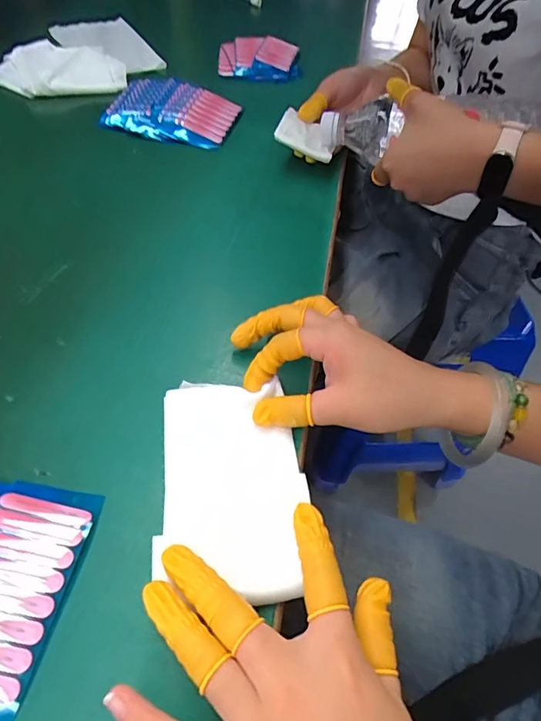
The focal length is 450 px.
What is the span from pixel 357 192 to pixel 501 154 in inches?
12.55

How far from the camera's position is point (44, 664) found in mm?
224

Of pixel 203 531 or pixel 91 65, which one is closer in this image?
pixel 203 531

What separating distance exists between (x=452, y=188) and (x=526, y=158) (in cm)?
6.6

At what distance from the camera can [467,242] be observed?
59.7 centimetres

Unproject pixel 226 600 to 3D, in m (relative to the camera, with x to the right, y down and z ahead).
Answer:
(-0.021, 0.115, 0.219)

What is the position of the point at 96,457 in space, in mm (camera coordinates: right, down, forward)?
(-113, 63, 296)

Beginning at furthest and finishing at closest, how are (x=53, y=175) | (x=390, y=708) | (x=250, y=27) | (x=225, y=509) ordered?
1. (x=250, y=27)
2. (x=53, y=175)
3. (x=225, y=509)
4. (x=390, y=708)

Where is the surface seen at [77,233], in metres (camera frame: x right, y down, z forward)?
(-0.181, -0.119, 0.426)

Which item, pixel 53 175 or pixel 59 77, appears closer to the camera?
pixel 53 175

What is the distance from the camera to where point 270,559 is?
255 mm

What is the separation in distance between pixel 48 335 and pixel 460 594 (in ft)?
1.361

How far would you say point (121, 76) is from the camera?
2.041ft

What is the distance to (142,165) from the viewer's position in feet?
1.625

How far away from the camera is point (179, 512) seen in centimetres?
27.0

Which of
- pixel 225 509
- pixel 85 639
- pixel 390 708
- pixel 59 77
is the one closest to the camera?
pixel 390 708

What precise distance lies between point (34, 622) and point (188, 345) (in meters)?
0.196

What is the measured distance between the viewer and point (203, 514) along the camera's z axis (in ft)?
0.887

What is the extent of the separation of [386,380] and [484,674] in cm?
27.7

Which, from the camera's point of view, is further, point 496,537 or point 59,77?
point 496,537

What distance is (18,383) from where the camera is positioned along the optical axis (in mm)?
324

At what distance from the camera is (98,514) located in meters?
0.268

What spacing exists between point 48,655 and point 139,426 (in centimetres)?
13.3
